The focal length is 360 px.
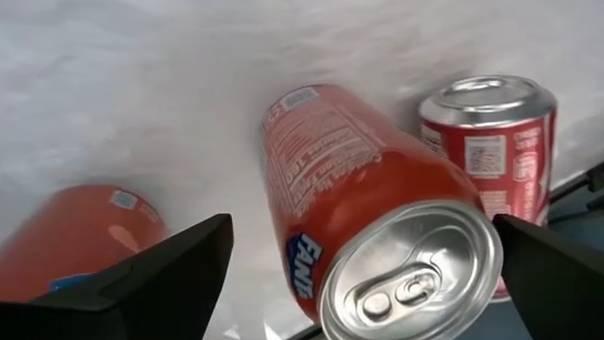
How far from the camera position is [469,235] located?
0.326 ft

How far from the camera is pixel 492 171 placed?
167mm

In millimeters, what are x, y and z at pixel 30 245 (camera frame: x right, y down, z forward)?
(-102, 28, 141)

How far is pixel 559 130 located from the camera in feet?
0.824

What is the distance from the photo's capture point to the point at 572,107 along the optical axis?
24.5cm

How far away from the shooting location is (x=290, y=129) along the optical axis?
0.525 feet

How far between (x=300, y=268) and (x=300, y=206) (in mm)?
20

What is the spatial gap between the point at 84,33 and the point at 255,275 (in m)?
0.170

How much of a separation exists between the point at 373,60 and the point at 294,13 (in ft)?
0.168

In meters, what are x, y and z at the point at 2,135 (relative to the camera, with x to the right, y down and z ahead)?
(-0.143, -0.017, 0.180)

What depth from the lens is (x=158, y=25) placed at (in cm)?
17.4

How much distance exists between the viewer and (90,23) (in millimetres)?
168

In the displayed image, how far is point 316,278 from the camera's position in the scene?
0.328 feet

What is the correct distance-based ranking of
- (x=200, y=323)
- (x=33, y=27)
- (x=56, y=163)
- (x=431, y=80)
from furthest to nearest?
(x=431, y=80) → (x=56, y=163) → (x=33, y=27) → (x=200, y=323)

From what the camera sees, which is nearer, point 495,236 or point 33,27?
point 495,236

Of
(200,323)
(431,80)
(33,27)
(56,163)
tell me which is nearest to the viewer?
(200,323)

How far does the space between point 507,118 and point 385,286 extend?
0.344 ft

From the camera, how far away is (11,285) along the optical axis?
12.4 cm

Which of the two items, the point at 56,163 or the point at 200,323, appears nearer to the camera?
the point at 200,323

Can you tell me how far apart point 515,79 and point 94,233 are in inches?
8.48

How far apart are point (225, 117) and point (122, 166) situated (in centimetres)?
6.1

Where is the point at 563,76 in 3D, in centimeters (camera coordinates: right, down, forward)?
(17.9, -6.4, 23.3)

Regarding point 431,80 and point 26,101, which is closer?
point 26,101
